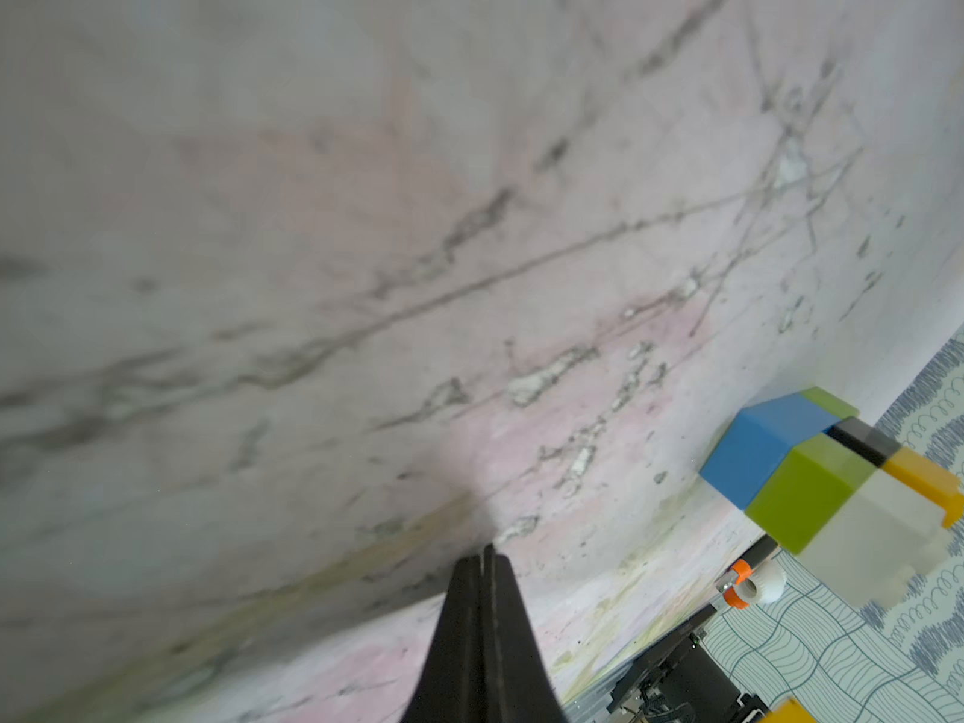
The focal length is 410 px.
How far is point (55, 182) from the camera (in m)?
0.029
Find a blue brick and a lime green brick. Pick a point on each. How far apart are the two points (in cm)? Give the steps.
Blue brick: pixel (779, 423), depth ≈ 15.2 cm
Lime green brick: pixel (820, 473), depth ≈ 13.3 cm
Gap across the image ≈ 1.2 cm
Depth gap = 15.2 − 13.3 = 1.9 cm
Straight-line distance = √(gap across the image² + depth gap²) = √(1.2² + 1.9²) = 2.2 cm
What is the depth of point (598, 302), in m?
0.072
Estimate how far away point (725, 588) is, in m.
0.422
